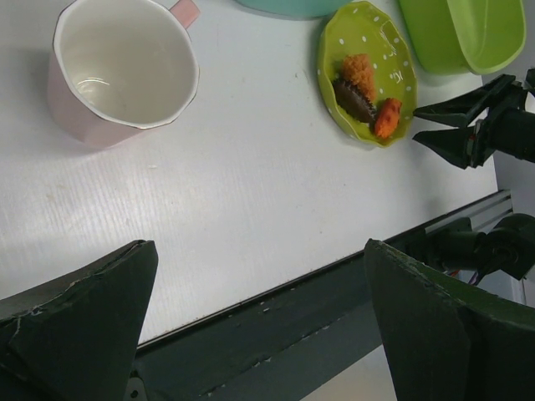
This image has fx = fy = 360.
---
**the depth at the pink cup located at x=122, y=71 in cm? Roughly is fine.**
around 28cm

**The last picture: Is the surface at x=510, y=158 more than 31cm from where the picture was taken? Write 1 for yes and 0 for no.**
1

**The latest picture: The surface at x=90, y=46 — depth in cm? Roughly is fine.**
around 26cm

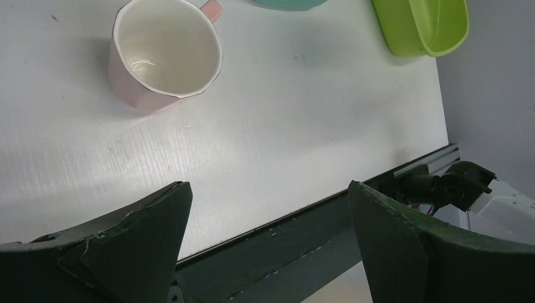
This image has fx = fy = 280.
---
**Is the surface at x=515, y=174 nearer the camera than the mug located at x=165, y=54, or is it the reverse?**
the mug located at x=165, y=54

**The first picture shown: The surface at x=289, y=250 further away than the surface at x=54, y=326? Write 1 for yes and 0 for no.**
1

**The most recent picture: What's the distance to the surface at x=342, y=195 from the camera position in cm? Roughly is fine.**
around 48cm

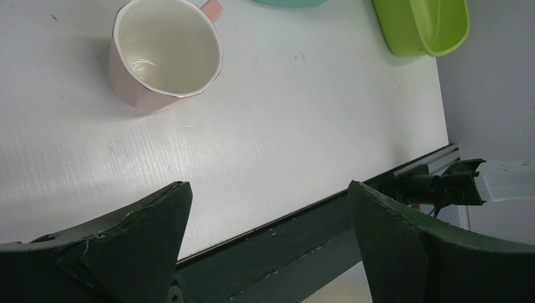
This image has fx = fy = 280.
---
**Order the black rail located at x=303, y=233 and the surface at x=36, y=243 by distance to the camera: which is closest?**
the surface at x=36, y=243

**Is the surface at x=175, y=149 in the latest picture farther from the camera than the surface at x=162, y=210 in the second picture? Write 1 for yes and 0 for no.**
1

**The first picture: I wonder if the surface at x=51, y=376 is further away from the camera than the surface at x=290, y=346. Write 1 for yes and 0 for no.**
0

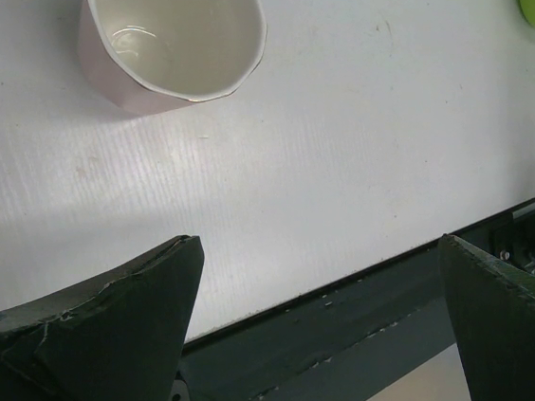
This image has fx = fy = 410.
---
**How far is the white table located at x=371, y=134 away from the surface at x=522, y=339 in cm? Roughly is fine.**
around 33cm

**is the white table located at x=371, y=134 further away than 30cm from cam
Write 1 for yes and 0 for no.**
1

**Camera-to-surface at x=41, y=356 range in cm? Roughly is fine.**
around 7cm

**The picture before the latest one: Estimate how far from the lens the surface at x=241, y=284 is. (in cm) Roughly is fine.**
around 36cm

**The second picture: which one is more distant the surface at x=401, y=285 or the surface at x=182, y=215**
the surface at x=182, y=215

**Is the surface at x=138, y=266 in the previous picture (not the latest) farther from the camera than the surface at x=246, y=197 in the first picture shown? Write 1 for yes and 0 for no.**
0

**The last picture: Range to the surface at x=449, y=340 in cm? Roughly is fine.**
around 48cm

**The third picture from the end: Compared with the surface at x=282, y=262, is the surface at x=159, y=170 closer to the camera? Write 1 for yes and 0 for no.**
1

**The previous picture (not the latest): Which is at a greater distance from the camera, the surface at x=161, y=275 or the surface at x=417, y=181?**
the surface at x=417, y=181

